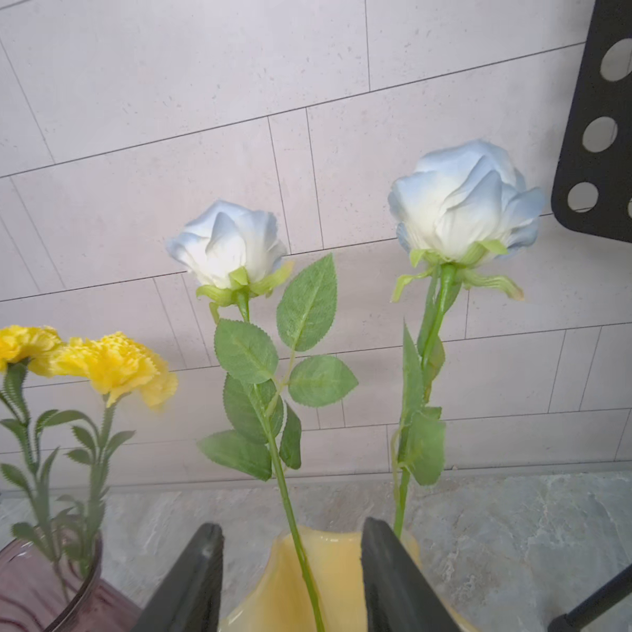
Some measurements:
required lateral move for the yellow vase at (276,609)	left
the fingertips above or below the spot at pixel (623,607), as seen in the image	above
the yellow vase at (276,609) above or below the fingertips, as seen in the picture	below
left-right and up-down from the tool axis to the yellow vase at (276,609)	left 12 millimeters; down 156 millimeters
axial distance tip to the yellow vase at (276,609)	61 millimeters
